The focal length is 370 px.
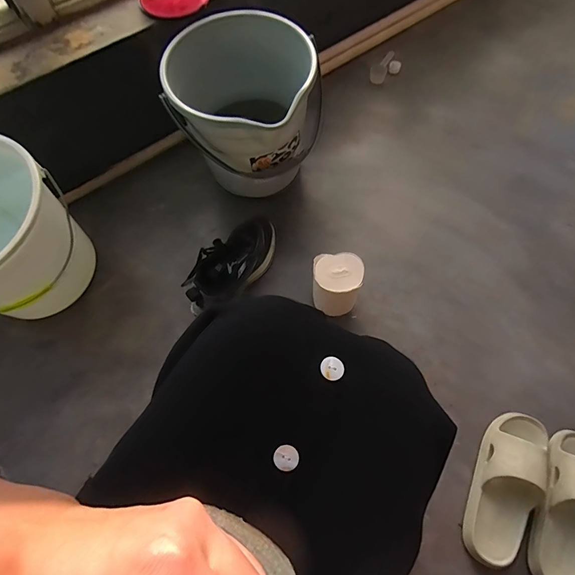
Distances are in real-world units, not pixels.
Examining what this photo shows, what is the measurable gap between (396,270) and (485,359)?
0.256 metres

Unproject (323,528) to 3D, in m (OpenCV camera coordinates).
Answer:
(0.032, 0.219, 0.338)

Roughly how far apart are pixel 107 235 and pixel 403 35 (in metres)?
1.009

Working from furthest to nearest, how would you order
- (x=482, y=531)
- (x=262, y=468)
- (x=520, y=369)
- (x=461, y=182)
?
(x=461, y=182) → (x=520, y=369) → (x=482, y=531) → (x=262, y=468)

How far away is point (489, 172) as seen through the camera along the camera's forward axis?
3.013 feet

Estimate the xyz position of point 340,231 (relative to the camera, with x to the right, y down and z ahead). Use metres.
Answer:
(0.127, -0.134, 0.898)

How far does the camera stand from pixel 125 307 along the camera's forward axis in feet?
2.635

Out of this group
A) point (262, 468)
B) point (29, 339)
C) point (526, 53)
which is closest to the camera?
point (262, 468)

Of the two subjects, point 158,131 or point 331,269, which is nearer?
point 331,269

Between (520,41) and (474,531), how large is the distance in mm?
1248

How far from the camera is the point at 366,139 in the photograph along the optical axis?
3.186 feet

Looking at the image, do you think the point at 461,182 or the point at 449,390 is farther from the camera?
the point at 461,182

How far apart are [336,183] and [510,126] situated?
48.9 cm

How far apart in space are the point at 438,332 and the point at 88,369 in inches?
28.25

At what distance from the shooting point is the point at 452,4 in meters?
1.111

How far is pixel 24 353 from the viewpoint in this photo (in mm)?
782

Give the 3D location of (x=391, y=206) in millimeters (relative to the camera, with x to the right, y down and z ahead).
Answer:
(256, -199, 911)

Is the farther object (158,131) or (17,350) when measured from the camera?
(158,131)

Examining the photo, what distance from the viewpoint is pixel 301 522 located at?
1.133ft

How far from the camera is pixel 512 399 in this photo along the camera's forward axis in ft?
2.320

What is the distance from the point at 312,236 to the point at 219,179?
270 mm

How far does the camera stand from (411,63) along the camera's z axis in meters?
1.074

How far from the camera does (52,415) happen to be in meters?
0.731
